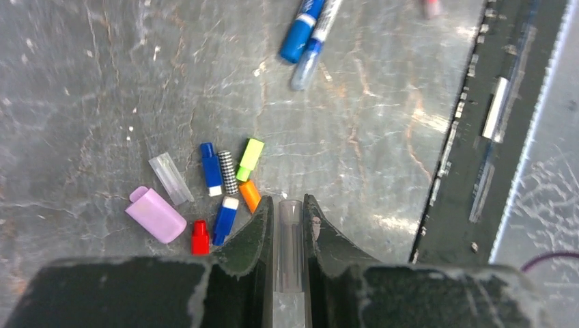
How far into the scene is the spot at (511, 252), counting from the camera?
0.37m
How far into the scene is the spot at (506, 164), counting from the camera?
0.35m
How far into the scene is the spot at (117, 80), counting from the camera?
0.21m
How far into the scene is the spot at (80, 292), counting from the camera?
0.03m
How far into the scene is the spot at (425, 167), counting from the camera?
0.31m
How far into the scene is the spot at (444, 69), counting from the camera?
0.30m
